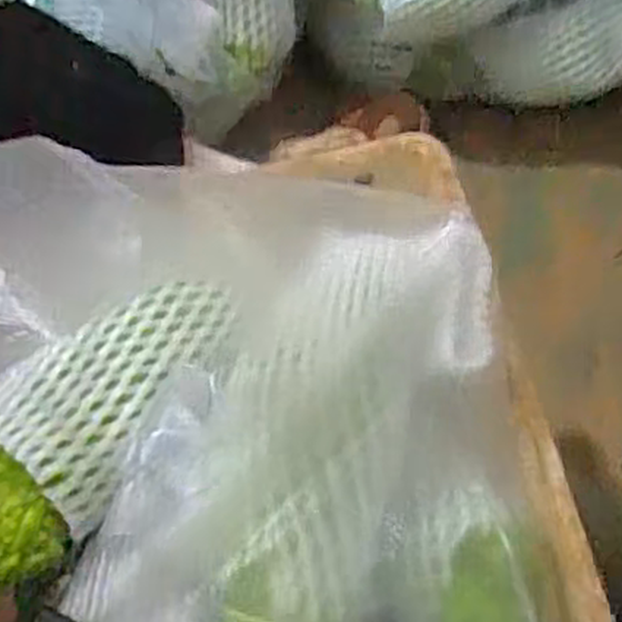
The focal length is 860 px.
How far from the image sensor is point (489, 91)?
0.717 m

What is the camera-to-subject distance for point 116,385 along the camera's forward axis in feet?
1.352

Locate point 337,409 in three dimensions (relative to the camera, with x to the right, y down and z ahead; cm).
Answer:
(1.3, 4.4, 39.0)

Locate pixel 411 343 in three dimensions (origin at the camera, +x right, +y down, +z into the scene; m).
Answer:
(0.048, 0.015, 0.393)

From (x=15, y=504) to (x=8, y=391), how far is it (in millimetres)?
51

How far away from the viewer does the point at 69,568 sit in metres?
0.411

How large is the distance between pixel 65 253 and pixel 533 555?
260 mm

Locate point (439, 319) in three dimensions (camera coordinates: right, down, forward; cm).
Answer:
(6.1, 0.4, 39.5)

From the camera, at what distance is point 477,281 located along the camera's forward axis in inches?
16.06

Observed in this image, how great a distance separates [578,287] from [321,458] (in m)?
0.405

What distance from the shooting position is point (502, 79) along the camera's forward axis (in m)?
0.711

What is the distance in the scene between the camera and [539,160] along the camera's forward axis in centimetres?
73.5

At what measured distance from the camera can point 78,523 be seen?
16.16 inches

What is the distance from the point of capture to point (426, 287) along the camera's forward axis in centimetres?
39.4

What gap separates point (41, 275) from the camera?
278 mm

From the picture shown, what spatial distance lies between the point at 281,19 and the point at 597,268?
33.3 cm
